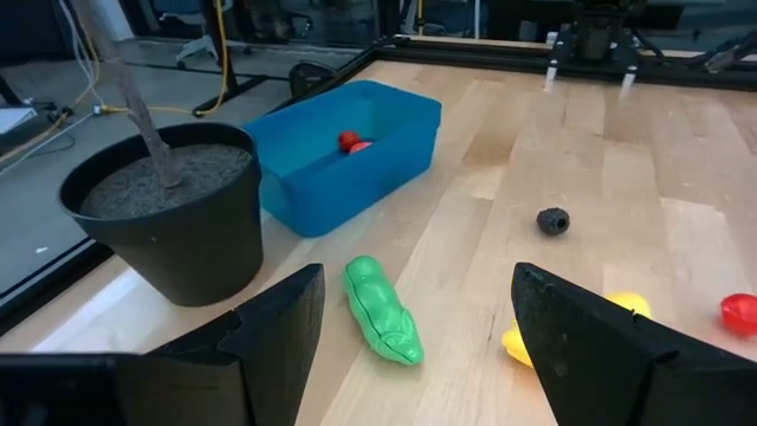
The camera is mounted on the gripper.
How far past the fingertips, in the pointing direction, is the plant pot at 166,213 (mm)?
99

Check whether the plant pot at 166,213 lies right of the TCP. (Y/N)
N

